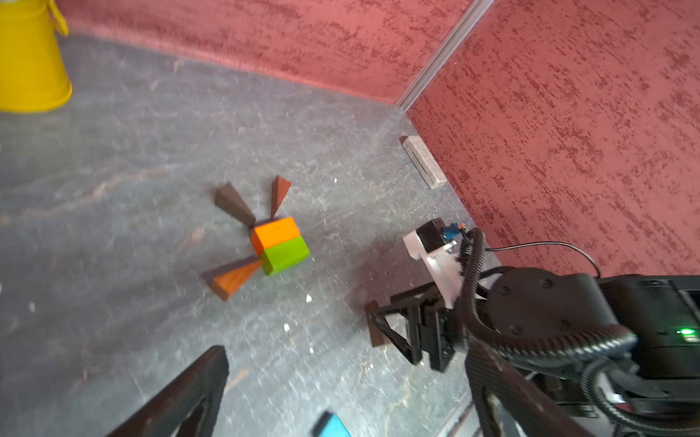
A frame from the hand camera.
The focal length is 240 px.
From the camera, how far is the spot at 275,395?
Estimated at 27.8 cm.
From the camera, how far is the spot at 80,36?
Estimated at 37.0 cm.
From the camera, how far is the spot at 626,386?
Estimated at 18.4 cm.
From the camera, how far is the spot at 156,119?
Estimated at 37.0 cm.
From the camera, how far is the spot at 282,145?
Estimated at 48.0 cm.
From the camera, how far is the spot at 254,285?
Estimated at 32.6 cm.
